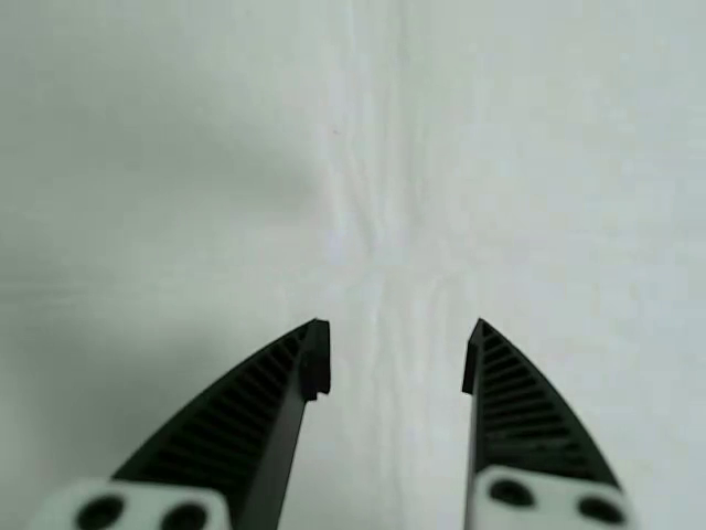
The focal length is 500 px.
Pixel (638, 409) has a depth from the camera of 20.3 centimetres.
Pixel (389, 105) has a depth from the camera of 16.8 centimetres.
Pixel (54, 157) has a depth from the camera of 17.6 centimetres.
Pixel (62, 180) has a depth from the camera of 17.9 centimetres.
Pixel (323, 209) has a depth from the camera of 18.0 centimetres.
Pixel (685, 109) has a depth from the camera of 16.6 centimetres.
